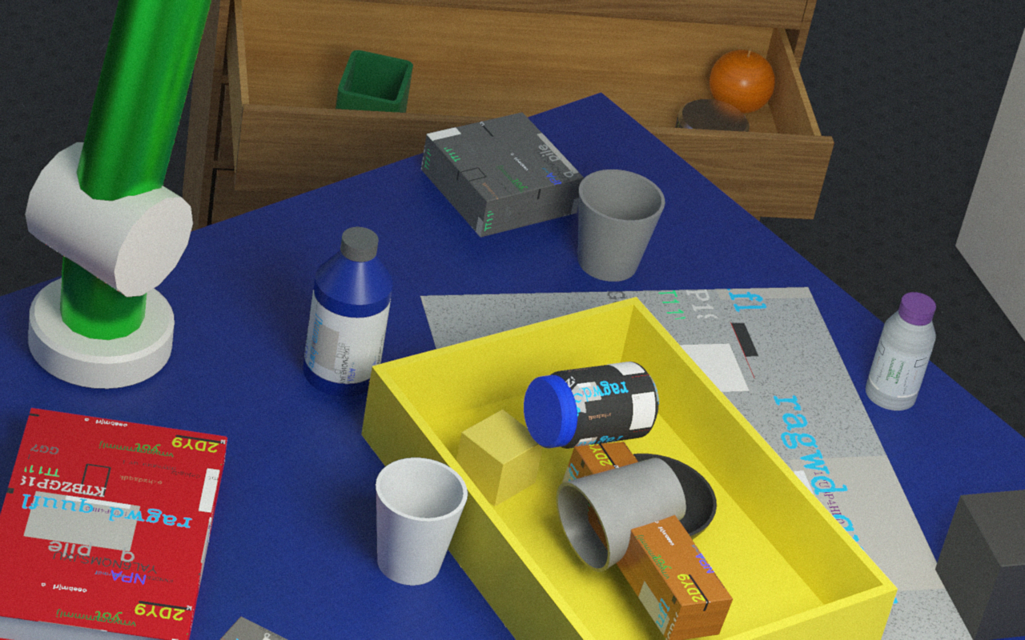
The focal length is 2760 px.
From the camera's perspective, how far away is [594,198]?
2.513 m

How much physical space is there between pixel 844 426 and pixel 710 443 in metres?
0.152

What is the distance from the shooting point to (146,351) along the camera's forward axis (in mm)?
2284

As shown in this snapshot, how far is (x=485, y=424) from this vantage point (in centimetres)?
225.0

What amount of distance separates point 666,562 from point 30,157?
176.8 cm

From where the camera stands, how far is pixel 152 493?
216.4 cm

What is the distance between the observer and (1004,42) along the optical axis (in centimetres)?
425.7

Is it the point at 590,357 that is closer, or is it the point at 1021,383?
the point at 590,357

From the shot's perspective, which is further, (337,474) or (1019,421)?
(1019,421)

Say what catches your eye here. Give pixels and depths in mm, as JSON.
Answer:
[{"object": "box", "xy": [501, 174], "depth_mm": 2538}, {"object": "cup", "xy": [416, 518], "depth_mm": 2110}]

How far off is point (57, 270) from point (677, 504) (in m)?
1.514

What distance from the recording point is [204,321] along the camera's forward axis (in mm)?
2378

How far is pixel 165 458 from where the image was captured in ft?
7.211

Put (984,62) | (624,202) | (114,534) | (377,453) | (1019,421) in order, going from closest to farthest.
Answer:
(114,534) → (377,453) → (624,202) → (1019,421) → (984,62)

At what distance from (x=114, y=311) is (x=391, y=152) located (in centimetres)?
80.3

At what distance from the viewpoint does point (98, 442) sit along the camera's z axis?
7.219 ft

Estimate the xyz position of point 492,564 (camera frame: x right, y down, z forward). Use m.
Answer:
(-0.015, 0.190, 2.142)

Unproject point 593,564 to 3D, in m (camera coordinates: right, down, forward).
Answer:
(0.064, 0.192, 2.171)
